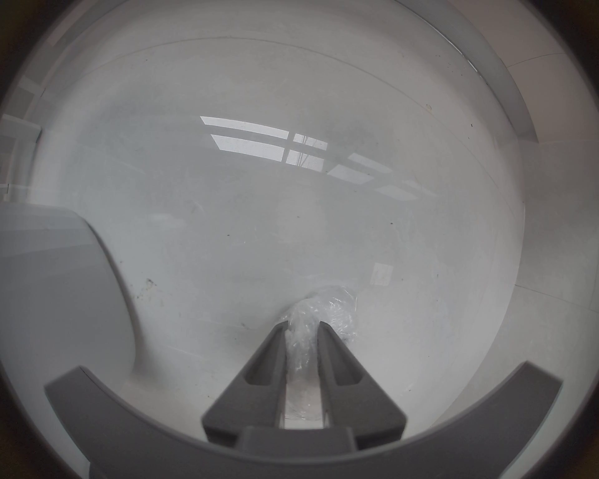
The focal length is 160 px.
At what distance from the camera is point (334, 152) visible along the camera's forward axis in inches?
4.33

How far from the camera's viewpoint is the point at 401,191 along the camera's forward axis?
12.4 cm

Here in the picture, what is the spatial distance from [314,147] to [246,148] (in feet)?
0.158

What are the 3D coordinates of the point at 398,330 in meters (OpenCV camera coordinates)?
(0.104, 0.094, 0.138)

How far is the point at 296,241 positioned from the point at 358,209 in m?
0.053

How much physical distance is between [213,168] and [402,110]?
0.184 metres

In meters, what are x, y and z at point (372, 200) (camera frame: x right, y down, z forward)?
(0.058, -0.031, 0.119)

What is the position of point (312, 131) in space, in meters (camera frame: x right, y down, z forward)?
(0.010, -0.080, 0.105)

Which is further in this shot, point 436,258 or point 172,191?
point 436,258

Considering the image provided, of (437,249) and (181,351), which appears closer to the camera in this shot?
(181,351)

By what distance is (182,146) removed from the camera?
8.8 centimetres

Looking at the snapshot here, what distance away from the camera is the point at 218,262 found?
0.101 meters

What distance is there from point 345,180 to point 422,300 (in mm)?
148

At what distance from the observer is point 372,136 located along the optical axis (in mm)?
115

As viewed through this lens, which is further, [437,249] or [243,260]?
[437,249]

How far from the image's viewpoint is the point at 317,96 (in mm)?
103

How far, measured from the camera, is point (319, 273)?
0.115 metres

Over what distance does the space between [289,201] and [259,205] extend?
2.0 centimetres

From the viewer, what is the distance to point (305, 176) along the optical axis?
10.7 centimetres

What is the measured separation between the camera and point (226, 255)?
102 millimetres

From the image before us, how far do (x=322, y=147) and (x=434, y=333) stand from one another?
0.256 m
